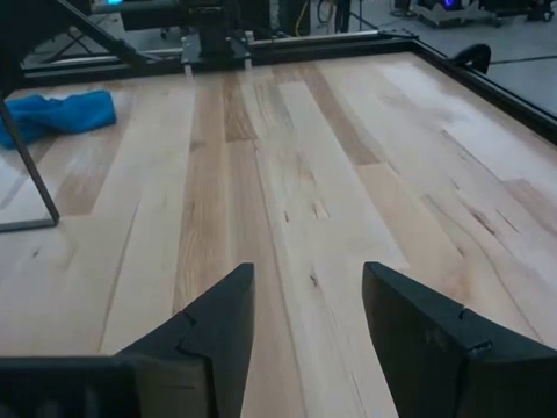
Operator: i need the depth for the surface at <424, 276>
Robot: 27.5 centimetres from the camera.
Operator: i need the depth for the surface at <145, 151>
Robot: 44.7 centimetres from the camera.
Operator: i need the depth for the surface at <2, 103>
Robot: 28.0 centimetres from the camera.
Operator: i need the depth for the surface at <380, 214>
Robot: 33.5 centimetres from the camera.
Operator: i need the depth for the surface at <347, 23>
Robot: 144.0 centimetres from the camera.
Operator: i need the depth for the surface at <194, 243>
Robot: 31.5 centimetres from the camera.
